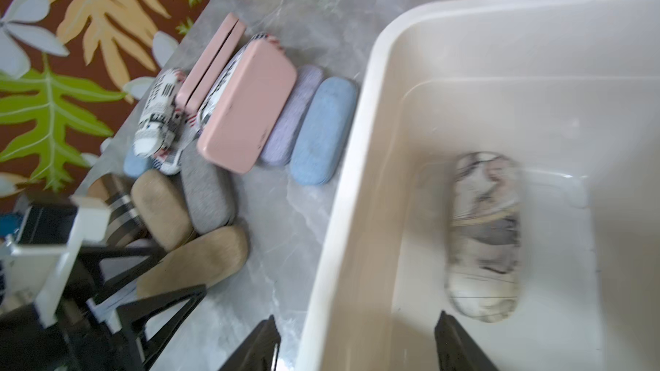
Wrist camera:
In the camera frame, which vertical direction should the end effector take to move away from the light blue case near (325, 129): up or down? down
Imagine someone sliding the storage tub near (558, 79) over to the pink case near (259, 88). Right or left, in the image? left
Looking at the storage tub near (558, 79), would the light blue case near (325, 129) have to come closer to the camera or go farther from it to end up there? closer
In the wrist camera image, does the storage tub near (558, 79) need to be moved right or left to be at the light blue case near (325, 129)? left
If the gripper moves 0.14 meters straight forward, do its fingertips overshoot the position level with the pink case near (259, 88)? (Y/N) N
